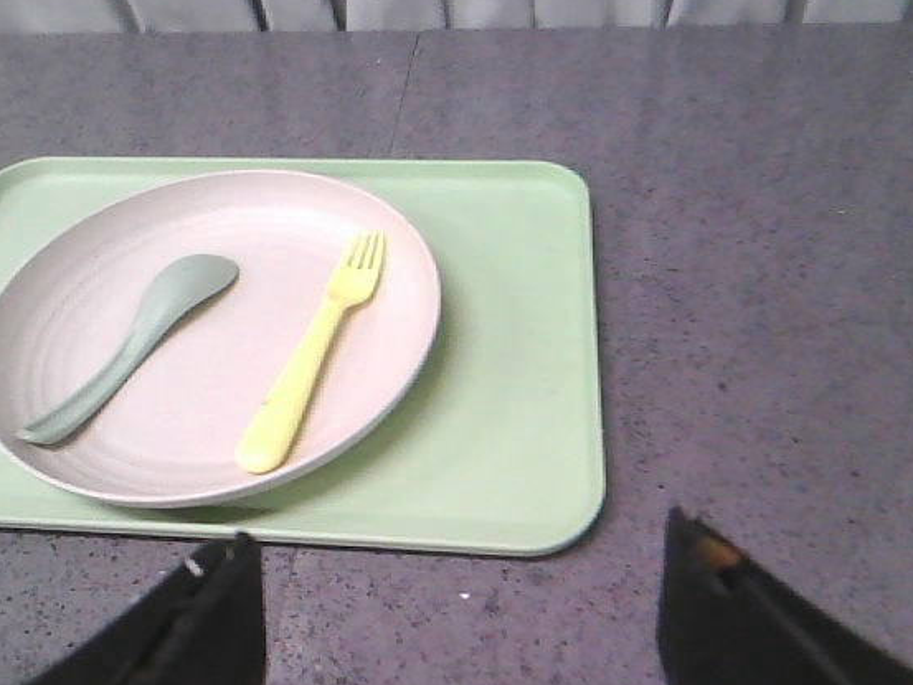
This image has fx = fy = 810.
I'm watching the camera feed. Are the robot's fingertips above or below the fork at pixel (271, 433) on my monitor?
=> Below
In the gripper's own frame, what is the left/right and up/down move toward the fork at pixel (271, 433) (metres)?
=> Left: 0.083 meters; down: 0.089 meters
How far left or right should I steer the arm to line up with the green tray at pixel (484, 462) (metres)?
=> Right: 0.015 meters
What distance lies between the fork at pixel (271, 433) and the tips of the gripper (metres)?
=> Roughly 0.271 meters
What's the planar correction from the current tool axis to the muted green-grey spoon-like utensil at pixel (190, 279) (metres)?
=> Left: 0.138 meters; down: 0.036 meters
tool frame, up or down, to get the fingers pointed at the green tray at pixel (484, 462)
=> Down
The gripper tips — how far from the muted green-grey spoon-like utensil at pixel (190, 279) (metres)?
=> Roughly 0.352 meters
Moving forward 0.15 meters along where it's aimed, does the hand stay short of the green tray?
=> Yes
